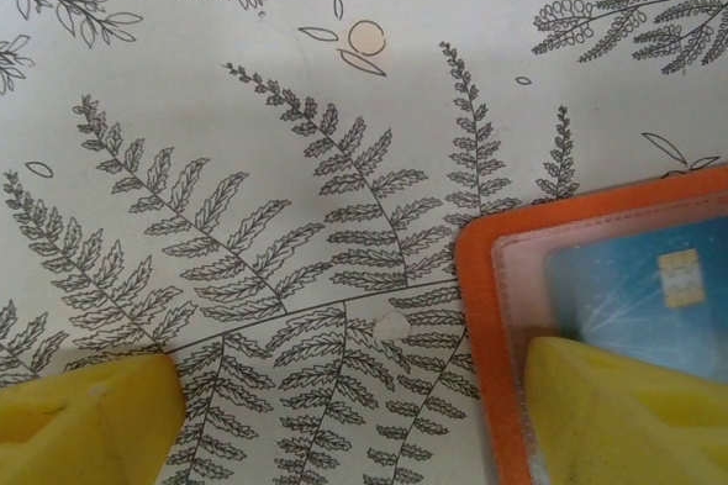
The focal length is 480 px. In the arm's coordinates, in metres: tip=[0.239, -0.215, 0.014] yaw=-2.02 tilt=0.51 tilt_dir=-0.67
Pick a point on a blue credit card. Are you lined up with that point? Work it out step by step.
Blue credit card: pixel (644, 296)
Going straight down, the gripper lands at: (345, 362)
Gap right in the image ≈ 0.061 m
Gap up in the image ≈ 0.012 m
Image right, in the arm's axes = (cos(yaw), sin(yaw)) = (cos(-2.02), sin(-2.02)) = (-0.434, -0.901)
Image up, in the arm's axes = (-sin(yaw), cos(yaw)) = (0.901, -0.434)
Move = gap right * image right + gap up * image up = 0.061 * (-0.434, -0.901) + 0.012 * (0.901, -0.434) = (-0.016, -0.060) m
Target = tip + move = (0.239, -0.215) + (-0.016, -0.060) = (0.223, -0.275) m
Length of the move = sqrt((-0.016)^2 + (-0.060)^2) = 0.062 m
Lined up (within 0.02 m)? 0.062 >= 0.02, so no
